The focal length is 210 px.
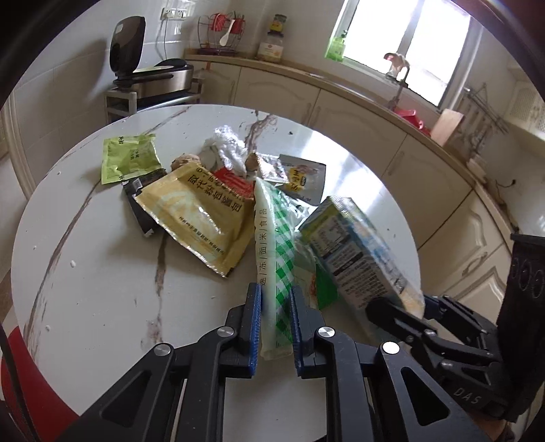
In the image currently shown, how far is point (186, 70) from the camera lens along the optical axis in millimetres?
653

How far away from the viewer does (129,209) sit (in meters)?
0.192

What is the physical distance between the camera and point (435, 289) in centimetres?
69.6

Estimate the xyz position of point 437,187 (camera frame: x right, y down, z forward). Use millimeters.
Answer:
(756, -239, 754)

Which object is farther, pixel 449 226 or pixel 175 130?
pixel 449 226

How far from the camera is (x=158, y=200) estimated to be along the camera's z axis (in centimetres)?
17.6

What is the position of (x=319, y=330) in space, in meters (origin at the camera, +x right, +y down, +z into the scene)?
(0.019, 0.036, 0.079)

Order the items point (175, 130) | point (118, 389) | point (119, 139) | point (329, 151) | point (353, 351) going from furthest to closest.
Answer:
point (329, 151) → point (175, 130) → point (119, 139) → point (353, 351) → point (118, 389)

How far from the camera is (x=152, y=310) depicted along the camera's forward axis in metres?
0.140

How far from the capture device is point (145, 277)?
154 mm

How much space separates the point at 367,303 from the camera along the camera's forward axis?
15.2cm

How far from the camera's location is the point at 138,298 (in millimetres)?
142

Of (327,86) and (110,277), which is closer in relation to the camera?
(110,277)

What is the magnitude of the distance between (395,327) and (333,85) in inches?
36.81

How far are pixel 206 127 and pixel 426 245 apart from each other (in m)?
1.113

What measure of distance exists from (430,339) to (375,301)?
55 millimetres

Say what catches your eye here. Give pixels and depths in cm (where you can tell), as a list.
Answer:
- small silver pouch (303, 180): 26.7 cm
- dark wrapper (141, 211): 18.6 cm
- black appliance (134, 63)
- round white marble-veined table (85, 272)
- long green-and-white checked wrapper (278, 245): 14.2 cm
- light green sachet (129, 158): 22.9 cm

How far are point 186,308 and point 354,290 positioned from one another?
0.130 m
